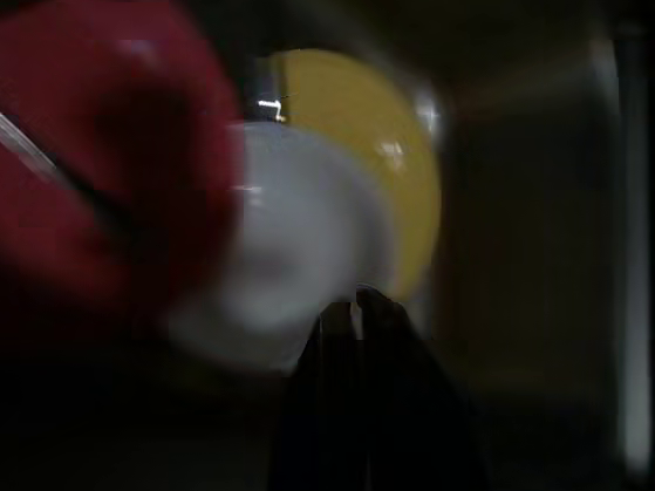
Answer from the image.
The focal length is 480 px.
The camera is separated from the point at (620,182) by 400 mm.
From the camera's viewpoint, the farther of the point at (613,130) and the point at (297,61) is the point at (613,130).
In the real scene, the point at (613,130) and the point at (427,151) are separated by 159 mm, point to point.
Looking through the camera, the point at (628,163) is about 408 mm away.
Looking at the point at (281,165) and the point at (427,151), the one further back is the point at (427,151).
The point at (297,61) lies at a distance from the point at (628,163) of about 295 mm.
From the lens, the point at (429,316) is about 461 mm away.
